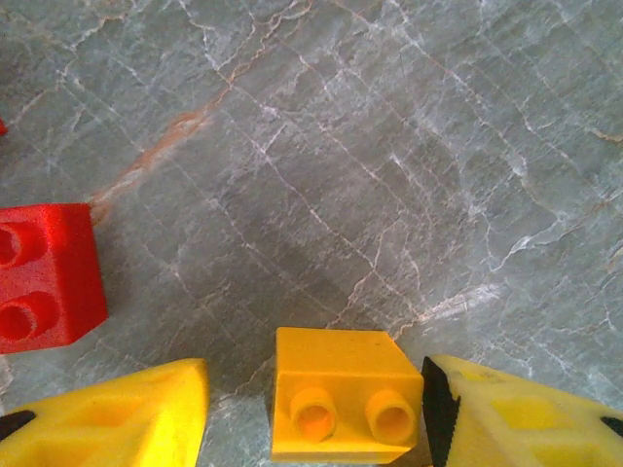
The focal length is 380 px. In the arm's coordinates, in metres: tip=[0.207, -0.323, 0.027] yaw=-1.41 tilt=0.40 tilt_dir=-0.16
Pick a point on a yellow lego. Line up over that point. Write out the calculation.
Yellow lego: pixel (343, 394)
Spot straight below the gripper: (311, 376)
Error right in the image: about 0.004 m
Error up in the image: about 0.002 m
Image right, in the arm's axes = (cos(yaw), sin(yaw)) = (cos(-1.41), sin(-1.41)) = (0.160, -0.987)
Image up, in the arm's axes = (-sin(yaw), cos(yaw)) = (0.987, 0.160)
Move = error right * image right + error up * image up = 0.004 * (0.160, -0.987) + 0.002 * (0.987, 0.160) = (0.003, -0.004) m
Target = tip + move = (0.207, -0.323) + (0.003, -0.004) = (0.210, -0.327) m
Distance to move = sqrt(0.003^2 + (-0.004)^2) = 0.005 m
Lined up before the move (within 0.02 m)? 0.005 < 0.02, so yes
